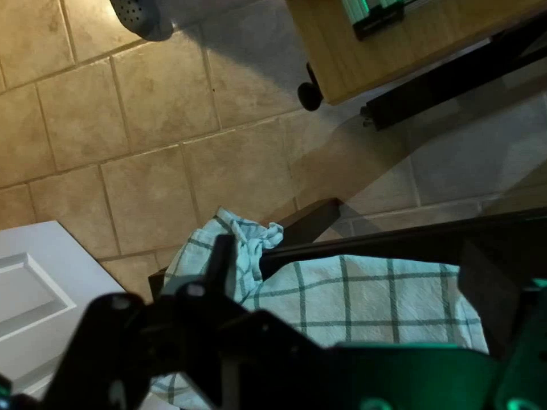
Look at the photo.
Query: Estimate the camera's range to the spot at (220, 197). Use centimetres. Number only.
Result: 122.1
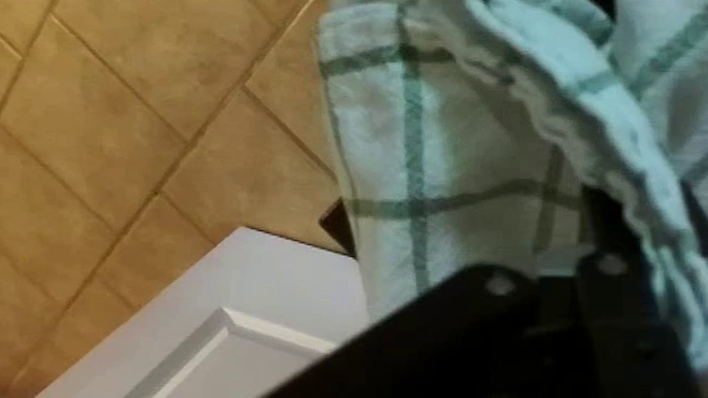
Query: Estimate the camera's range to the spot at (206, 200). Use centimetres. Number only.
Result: 144.6
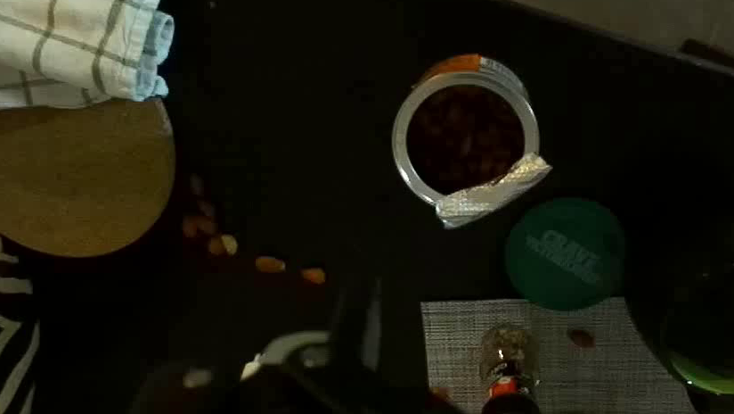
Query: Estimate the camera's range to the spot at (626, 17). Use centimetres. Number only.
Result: 109.8
